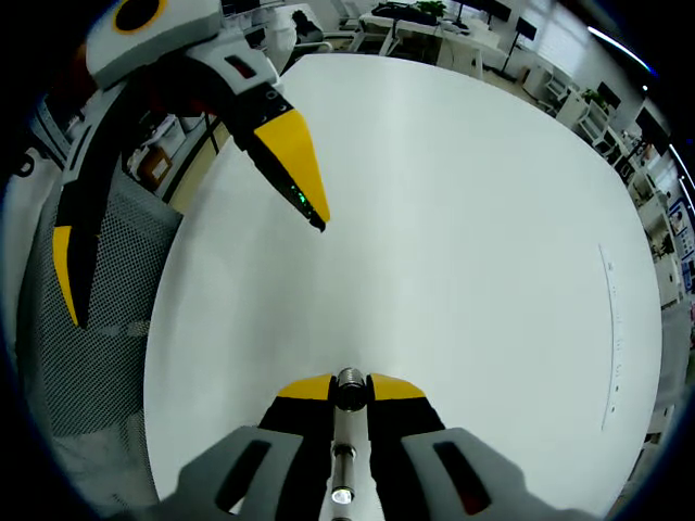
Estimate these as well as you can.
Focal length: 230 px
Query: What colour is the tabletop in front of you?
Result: White.
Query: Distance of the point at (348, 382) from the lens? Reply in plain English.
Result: Depth: 10.2 centimetres.
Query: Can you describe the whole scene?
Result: A large, mostly bare white table fills the middle of a wide fisheye view, with a line and small marks along its right side. Your jaws grip a shiny metallic piece at the bottom, while a second gripper with yellow-tipped fingers hangs at the upper left. Office desks, chairs and monitors are visible in the background.
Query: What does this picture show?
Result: It shows your gripper holding a small metallic cylindrical object over a large white tabletop, with another robot gripper reaching in from the upper left.
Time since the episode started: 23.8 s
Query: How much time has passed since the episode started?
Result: 23.8 s
